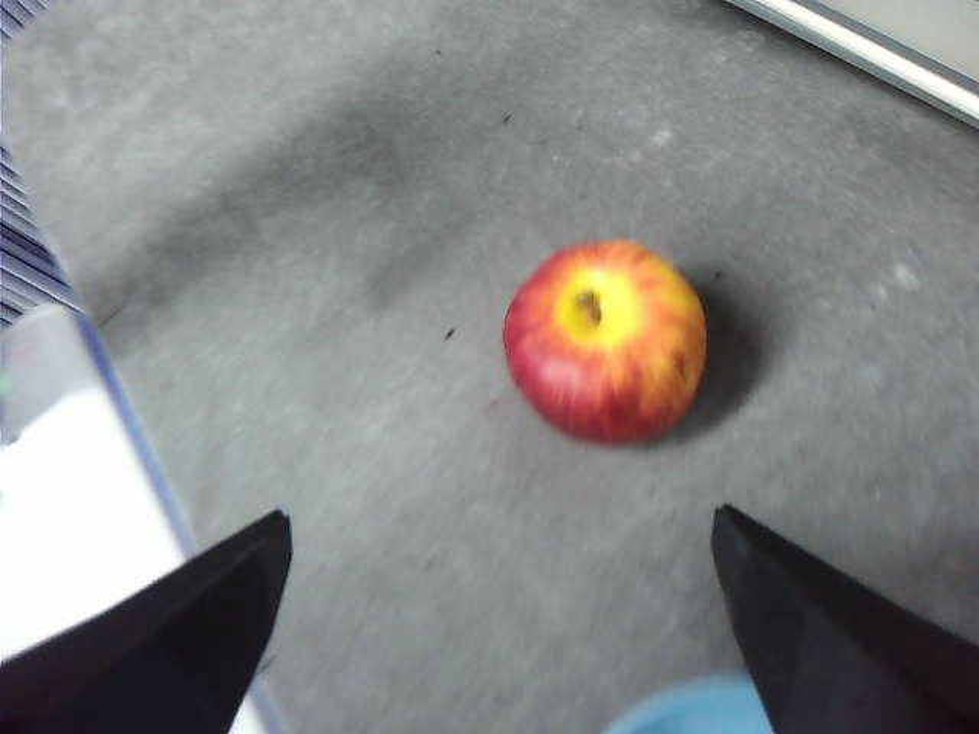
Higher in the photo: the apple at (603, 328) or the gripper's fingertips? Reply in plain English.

In the photo, the apple at (603, 328) appears higher than the gripper's fingertips.

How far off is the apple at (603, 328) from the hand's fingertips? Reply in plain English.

Distance from the claw tips to the apple at (603, 328) is estimated at 122 millimeters.

